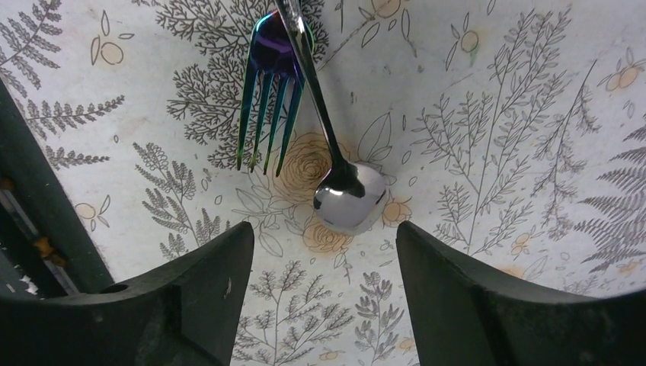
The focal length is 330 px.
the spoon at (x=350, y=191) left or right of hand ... right
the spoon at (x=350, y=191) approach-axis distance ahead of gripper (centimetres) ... 1.9
